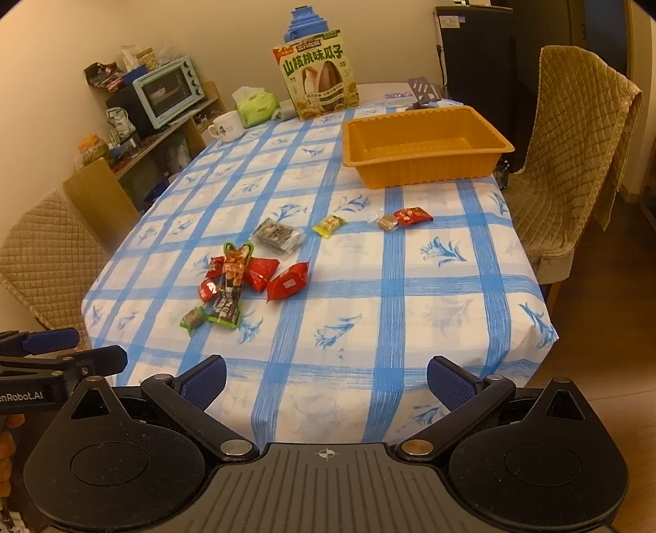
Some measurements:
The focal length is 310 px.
Who's closer to the camera, the tray at pixel (426, 172) or the surface at (124, 235)?
The tray at pixel (426, 172).
Estimate, in the real 3D scene, the distance from the dark pack at pixel (230, 288) to the surface at (124, 235). Roughly is fine.
116cm.
Between the surface at (315, 99) and the tray at pixel (426, 172), how far is it? Roughly is fine.
52cm.
Range to the surface at (359, 65)? Roughly is fine.
130cm.
Q: distance between the yellow candy at pixel (328, 224) and the brown candy at pixel (387, 222)? Roughly is fine.
9cm.
Who is nearer to the camera, the yellow candy at pixel (328, 224) or the dark pack at pixel (230, 288)?
The dark pack.
Please compare the surface at (350, 266) and the surface at (315, 99) and say which is nearer to the camera.
The surface at (350, 266).
